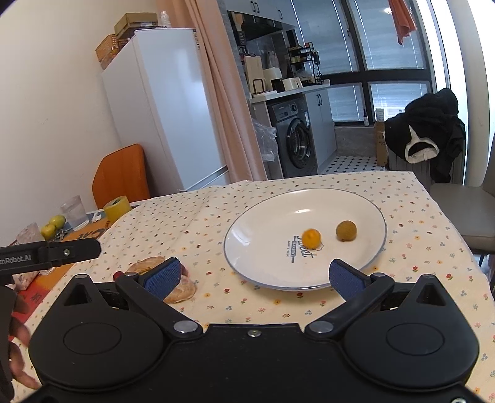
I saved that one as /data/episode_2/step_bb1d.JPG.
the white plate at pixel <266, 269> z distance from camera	27.7 centimetres
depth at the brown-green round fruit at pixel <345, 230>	27.8 centimetres
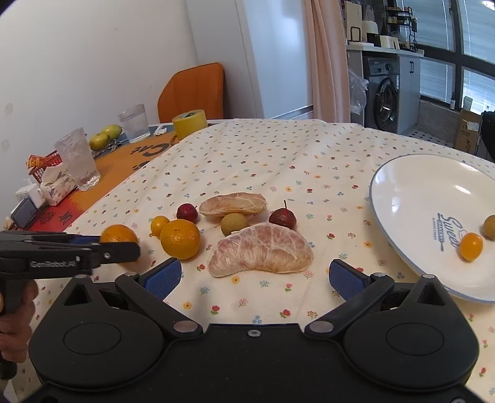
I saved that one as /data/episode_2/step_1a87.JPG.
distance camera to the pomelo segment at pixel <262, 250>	19.3 centimetres
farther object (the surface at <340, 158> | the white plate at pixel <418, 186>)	The surface at <340, 158>
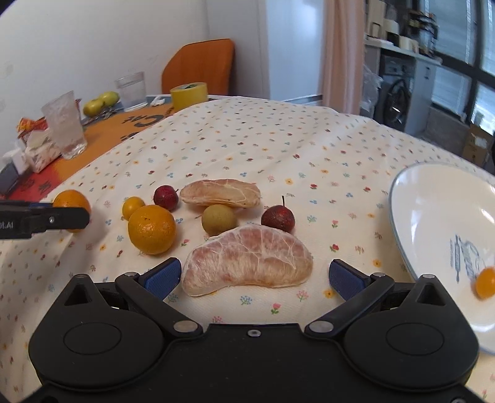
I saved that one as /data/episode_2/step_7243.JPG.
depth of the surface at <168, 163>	27.9 centimetres
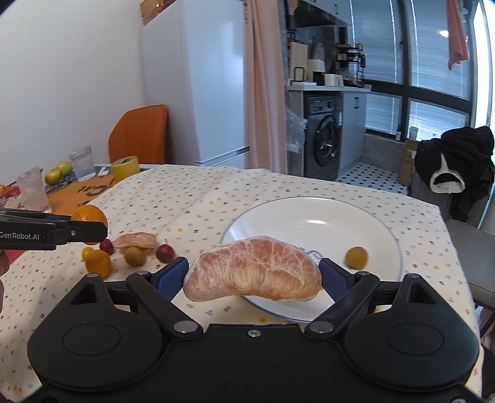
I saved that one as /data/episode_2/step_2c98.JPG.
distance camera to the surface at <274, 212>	32.1 centimetres
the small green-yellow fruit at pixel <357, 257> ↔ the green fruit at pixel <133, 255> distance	27.7 centimetres
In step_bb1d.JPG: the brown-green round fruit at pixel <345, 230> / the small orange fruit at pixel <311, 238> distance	4.6 centimetres
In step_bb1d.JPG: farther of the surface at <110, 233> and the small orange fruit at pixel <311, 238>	The surface at <110, 233>
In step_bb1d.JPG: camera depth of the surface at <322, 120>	226.4 centimetres
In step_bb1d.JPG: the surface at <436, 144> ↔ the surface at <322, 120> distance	161.8 centimetres
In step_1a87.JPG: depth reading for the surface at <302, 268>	18.3 centimetres
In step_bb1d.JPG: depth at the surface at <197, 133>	112.8 centimetres
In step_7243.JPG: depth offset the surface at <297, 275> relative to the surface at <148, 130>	-21.0 centimetres
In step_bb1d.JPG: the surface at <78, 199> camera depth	60.8 centimetres
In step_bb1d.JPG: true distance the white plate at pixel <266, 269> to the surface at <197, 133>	101.1 centimetres
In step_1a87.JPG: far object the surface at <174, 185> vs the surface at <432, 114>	The surface at <432, 114>
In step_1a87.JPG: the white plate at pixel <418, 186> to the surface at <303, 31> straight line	103.6 centimetres
